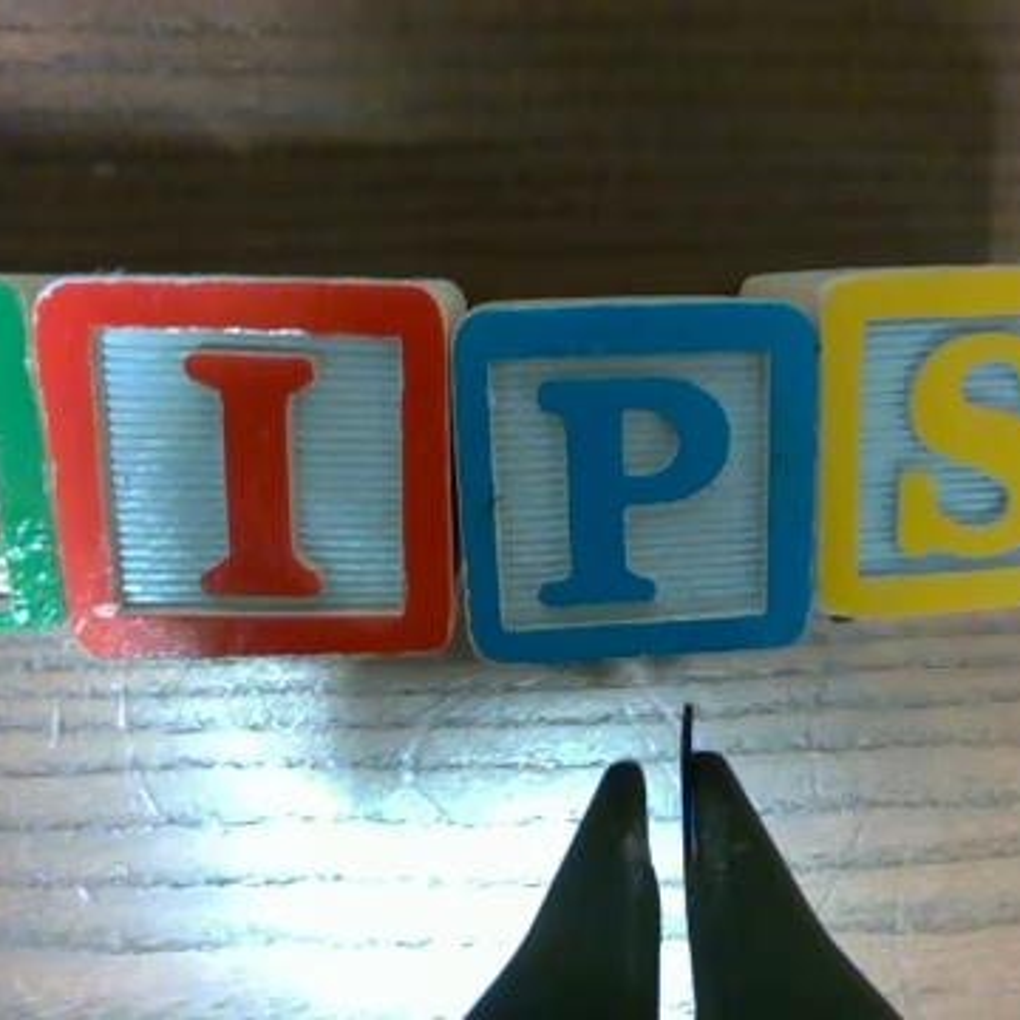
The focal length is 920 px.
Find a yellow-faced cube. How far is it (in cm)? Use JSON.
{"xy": [990, 355], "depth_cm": 7.7}
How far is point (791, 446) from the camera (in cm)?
7.6
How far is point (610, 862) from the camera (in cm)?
7.3
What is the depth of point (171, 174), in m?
0.093
